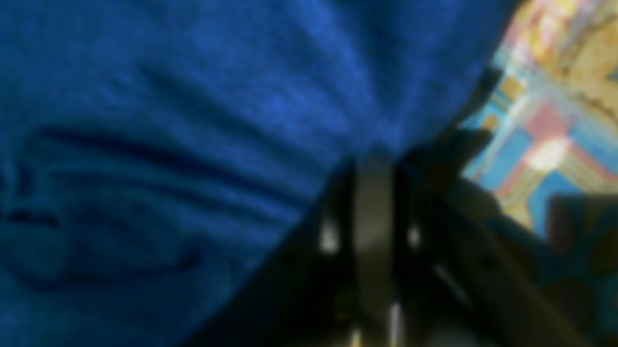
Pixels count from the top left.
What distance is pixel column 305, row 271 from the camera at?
About 7.9 centimetres.
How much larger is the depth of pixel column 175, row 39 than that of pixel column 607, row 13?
Pixel column 175, row 39 sits 3.4 centimetres further back.
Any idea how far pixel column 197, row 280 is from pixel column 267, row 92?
My estimate is 6.3 centimetres.
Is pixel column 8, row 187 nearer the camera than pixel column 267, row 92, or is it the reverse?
That would be pixel column 267, row 92.
